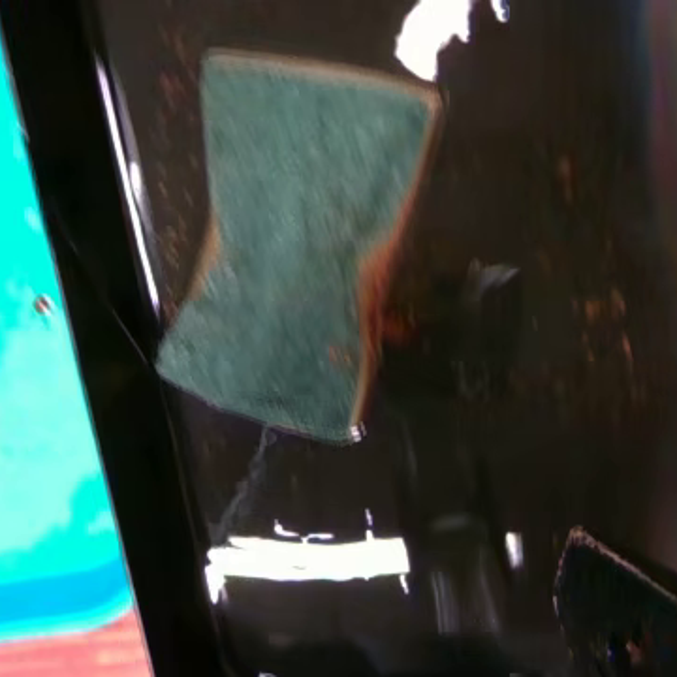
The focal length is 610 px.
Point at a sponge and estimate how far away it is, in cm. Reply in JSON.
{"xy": [320, 128], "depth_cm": 14.2}
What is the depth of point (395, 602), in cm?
19.6
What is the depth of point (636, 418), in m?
0.169
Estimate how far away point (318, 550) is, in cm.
19.7
